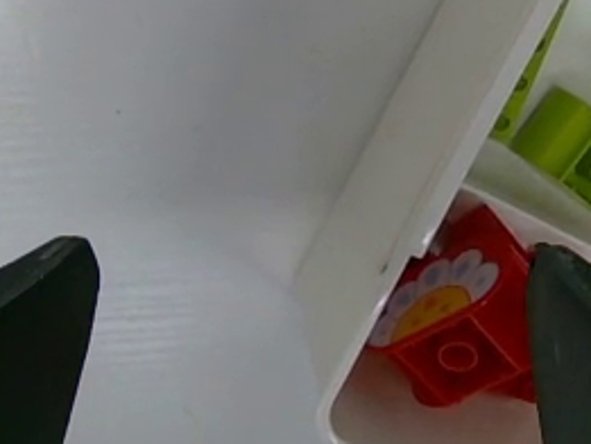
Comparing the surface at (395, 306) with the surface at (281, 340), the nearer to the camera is the surface at (395, 306).
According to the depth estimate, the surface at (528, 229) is 31 centimetres from the camera.
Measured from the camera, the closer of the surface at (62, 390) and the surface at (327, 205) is the surface at (62, 390).
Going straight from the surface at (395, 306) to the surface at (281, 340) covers 8 centimetres.
